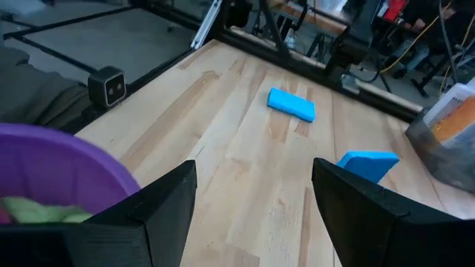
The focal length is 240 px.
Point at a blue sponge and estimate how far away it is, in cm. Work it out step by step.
Pixel: (286, 102)
Opposite edges: (269, 96), (314, 113)
Span in the image = √((314 − 269)² + (113 − 96)²) = 48 px
Real span ≈ 10.5 cm
Distance from the camera = focal length × real span ÷ span in the image = 240 × 10.5 ÷ 48 = 52.5 cm
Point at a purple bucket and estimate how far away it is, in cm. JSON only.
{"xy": [58, 171], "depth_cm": 15.1}
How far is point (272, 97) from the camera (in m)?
0.516
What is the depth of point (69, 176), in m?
0.153
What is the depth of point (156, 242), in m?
0.064
